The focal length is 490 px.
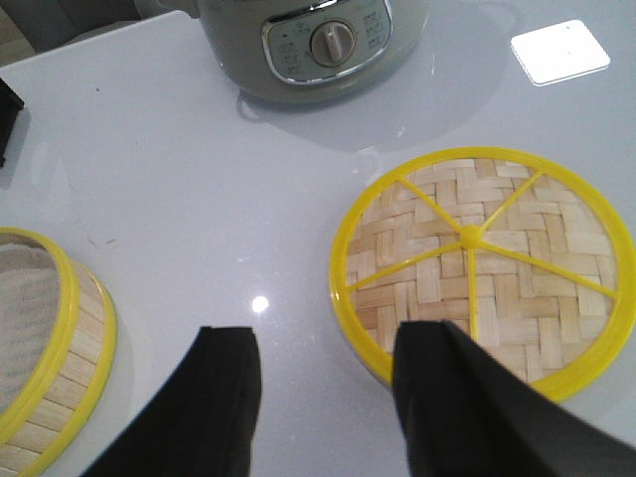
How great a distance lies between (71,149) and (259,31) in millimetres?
298

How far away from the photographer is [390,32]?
1.519 feet

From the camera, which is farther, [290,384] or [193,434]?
[290,384]

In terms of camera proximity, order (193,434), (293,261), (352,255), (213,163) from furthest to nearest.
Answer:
(213,163)
(293,261)
(352,255)
(193,434)

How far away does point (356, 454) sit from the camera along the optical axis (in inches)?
13.12

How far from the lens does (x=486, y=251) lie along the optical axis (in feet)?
1.152

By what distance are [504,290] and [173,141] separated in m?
0.393

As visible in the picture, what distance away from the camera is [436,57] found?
1.760 ft

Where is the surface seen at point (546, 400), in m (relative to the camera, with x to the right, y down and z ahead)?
(0.037, 0.028, 0.078)

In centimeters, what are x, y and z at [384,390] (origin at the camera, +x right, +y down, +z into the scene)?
(5.0, 11.7, 35.3)

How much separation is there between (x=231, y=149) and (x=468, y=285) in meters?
0.300

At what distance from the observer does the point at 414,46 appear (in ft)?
1.723

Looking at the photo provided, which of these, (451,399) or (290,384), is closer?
(451,399)

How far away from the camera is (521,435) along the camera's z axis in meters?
0.070

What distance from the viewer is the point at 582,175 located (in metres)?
0.414

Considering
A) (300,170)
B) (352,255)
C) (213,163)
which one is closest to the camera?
(352,255)

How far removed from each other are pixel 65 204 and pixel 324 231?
301 mm

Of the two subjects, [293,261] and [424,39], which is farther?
[424,39]

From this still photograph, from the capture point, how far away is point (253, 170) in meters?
0.504

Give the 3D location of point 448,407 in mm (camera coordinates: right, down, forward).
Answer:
(22, 30, 82)

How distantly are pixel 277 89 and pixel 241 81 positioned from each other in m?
0.047

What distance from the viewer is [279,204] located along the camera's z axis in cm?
47.2

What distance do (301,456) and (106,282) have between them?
0.249 meters
